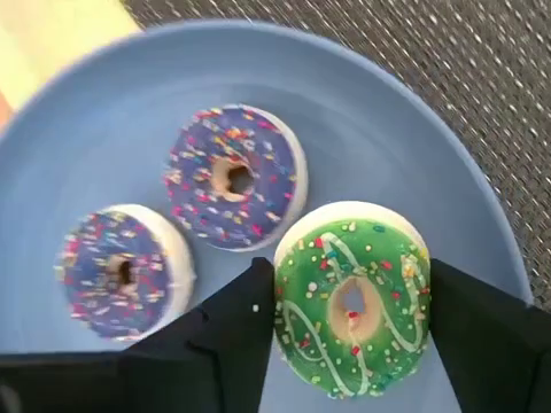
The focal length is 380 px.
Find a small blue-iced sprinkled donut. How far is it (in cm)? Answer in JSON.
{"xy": [237, 139], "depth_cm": 12.1}
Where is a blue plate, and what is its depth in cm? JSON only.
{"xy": [76, 158], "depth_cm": 14.2}
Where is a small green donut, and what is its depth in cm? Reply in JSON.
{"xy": [351, 247], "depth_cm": 9.7}
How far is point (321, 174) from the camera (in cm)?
12.6
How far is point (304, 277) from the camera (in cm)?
9.9
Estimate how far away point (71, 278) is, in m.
0.135
